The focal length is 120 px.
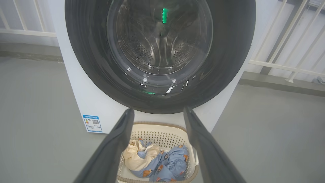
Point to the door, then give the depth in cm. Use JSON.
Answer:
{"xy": [228, 63], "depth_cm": 35.3}

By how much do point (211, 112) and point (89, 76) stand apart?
1.539 ft

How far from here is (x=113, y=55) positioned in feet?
1.260

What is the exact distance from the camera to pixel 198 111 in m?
0.511

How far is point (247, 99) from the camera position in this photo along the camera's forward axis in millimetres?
1019

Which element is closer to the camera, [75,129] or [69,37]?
[69,37]

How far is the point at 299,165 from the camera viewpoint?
1.876ft

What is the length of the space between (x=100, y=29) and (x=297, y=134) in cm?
118.1

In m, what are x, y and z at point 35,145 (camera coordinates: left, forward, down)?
(0.539, 0.507, 0.247)

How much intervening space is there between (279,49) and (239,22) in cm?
127.1

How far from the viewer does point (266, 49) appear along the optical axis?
120.4 centimetres

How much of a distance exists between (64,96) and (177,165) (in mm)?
784

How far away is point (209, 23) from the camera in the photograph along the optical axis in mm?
320

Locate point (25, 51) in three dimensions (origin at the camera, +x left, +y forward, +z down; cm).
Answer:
(120.1, 104.6, -32.4)

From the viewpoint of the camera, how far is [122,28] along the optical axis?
14.16 inches

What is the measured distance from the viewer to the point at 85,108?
49.5 centimetres

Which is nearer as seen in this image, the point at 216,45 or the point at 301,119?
the point at 216,45

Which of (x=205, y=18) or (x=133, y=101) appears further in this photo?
(x=133, y=101)
